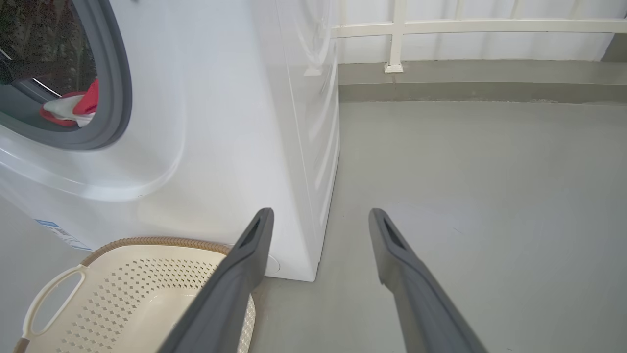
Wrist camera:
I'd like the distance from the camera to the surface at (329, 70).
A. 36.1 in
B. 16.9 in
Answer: B
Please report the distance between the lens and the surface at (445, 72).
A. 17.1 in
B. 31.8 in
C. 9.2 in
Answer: B
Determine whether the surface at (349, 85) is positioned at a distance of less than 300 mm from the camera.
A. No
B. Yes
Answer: A
